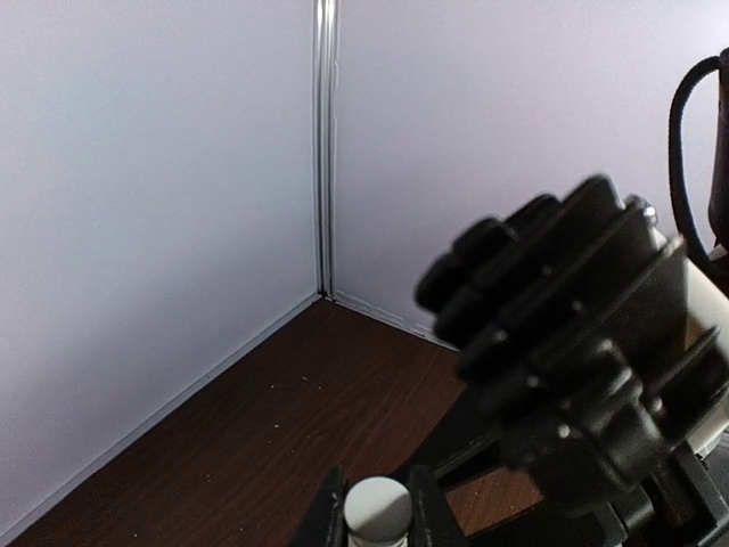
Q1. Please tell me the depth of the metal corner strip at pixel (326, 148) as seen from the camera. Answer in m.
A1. ~0.740 m

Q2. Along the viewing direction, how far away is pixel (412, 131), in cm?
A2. ~64.2 cm

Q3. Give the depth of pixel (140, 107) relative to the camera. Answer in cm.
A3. ~40.8 cm

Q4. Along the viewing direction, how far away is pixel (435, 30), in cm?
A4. ~53.5 cm

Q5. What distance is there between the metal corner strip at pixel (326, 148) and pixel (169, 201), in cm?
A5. ~35.0 cm

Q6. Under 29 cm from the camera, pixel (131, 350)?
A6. No

